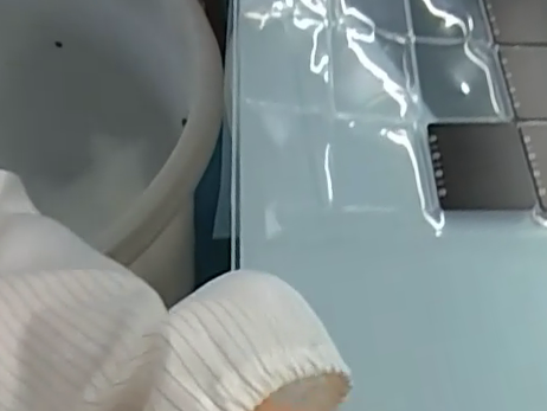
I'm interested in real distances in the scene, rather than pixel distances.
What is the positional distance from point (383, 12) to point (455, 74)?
0.057 meters

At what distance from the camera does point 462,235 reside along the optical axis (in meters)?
0.343

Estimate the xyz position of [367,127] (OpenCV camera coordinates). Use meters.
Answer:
(0.050, -0.042, 0.367)

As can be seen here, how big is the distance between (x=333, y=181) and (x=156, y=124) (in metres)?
0.583

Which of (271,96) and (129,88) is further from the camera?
(129,88)

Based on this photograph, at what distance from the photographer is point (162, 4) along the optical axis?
78.0cm

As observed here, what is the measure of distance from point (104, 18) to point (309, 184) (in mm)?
548

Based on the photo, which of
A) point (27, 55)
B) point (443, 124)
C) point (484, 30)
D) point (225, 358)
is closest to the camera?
point (225, 358)

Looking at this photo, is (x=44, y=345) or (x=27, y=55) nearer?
(x=44, y=345)

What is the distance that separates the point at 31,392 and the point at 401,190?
0.620ft

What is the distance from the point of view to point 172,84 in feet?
2.825

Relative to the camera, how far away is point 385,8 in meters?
0.408

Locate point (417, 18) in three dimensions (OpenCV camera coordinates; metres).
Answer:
(0.086, -0.112, 0.410)

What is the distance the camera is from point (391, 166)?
14.04 inches

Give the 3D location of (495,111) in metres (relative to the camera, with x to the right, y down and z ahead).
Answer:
(0.123, -0.052, 0.381)

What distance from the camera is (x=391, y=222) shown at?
34.5 centimetres

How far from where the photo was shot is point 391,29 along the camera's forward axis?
0.405m

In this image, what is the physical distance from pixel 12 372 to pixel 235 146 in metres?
0.148

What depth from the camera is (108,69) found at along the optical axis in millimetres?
862

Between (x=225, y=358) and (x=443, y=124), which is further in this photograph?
(x=443, y=124)

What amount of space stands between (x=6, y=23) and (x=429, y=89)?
2.035 ft

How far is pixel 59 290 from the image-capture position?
0.983 feet

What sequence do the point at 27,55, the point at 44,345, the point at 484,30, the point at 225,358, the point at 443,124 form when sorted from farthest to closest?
the point at 27,55 > the point at 484,30 > the point at 443,124 > the point at 44,345 > the point at 225,358
